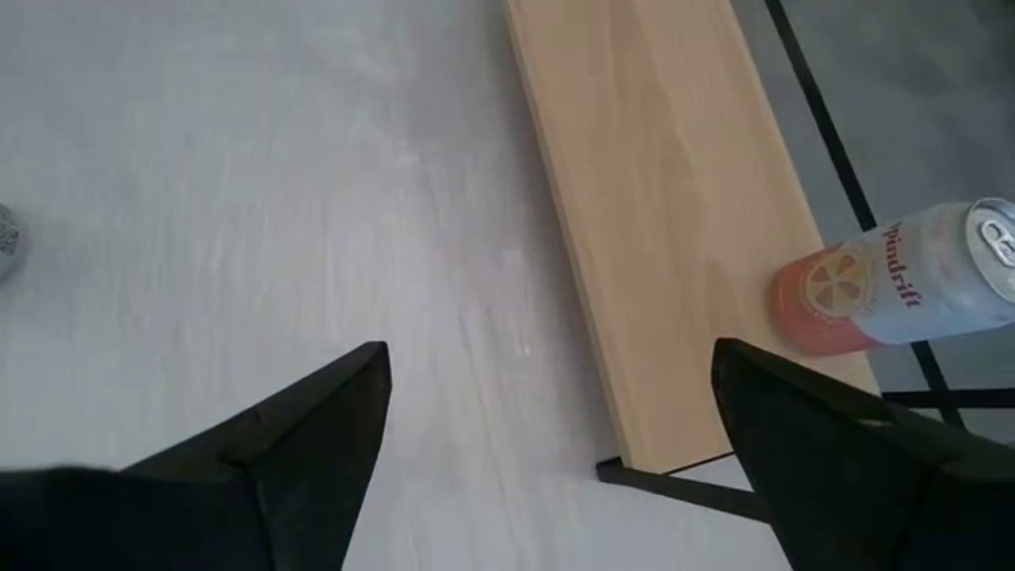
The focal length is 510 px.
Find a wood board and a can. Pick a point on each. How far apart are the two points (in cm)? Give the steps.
Wood board: pixel (685, 213), depth ~ 34.7 cm
Can: pixel (911, 284), depth ~ 24.8 cm
Gap across the image ~ 8.9 cm
Depth gap = 34.7 - 24.8 = 9.9 cm
Straight-line distance = sqrt(gap across the image**2 + depth gap**2) = sqrt(8.9**2 + 9.9**2) = 13.3 cm
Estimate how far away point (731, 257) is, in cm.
34.7
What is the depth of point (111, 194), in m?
0.30
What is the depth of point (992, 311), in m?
0.23
